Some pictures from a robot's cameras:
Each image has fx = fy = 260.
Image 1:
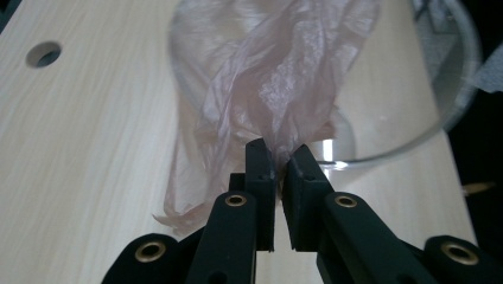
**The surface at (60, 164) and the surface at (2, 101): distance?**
The straight-line distance between the surface at (60, 164) and the surface at (2, 101) is 14.0 centimetres.

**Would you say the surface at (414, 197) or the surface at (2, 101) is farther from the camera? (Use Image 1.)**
From the camera's viewpoint, the farther of the surface at (414, 197) and the surface at (2, 101) is the surface at (2, 101).

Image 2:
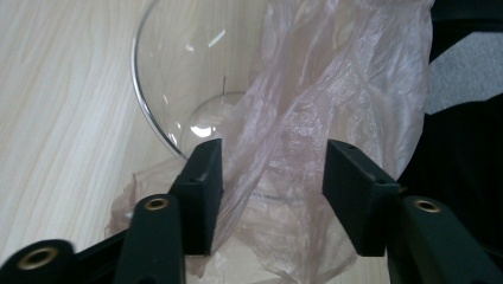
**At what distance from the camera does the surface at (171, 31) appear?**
The camera depth at the surface at (171, 31) is 33.2 centimetres.

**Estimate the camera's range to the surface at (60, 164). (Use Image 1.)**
The picture puts the surface at (60, 164) at a depth of 29.2 centimetres.

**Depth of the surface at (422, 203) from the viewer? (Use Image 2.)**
The surface at (422, 203) appears at a camera distance of 6.8 centimetres.

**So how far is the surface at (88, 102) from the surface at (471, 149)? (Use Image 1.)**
The 3D distance between the surface at (88, 102) and the surface at (471, 149) comes to 52.7 centimetres.

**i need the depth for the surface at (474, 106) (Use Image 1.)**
The range from the camera to the surface at (474, 106) is 39.2 centimetres.

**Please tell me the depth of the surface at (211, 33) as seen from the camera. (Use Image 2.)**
The distance between the lens and the surface at (211, 33) is 34.3 centimetres.

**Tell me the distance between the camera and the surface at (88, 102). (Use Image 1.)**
The estimated depth of the surface at (88, 102) from the camera is 32.5 centimetres.

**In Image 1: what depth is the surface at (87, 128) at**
Relative to the camera, the surface at (87, 128) sits at a depth of 31.0 centimetres.

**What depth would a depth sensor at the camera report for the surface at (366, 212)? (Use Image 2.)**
The camera sees the surface at (366, 212) at a depth of 7.5 centimetres.

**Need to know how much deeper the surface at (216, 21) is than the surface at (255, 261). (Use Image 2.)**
The difference in camera distance, the surface at (216, 21) minus the surface at (255, 261), is 9.8 centimetres.

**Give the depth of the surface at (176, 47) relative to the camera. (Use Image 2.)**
Looking through the camera, the surface at (176, 47) is about 32.6 centimetres away.

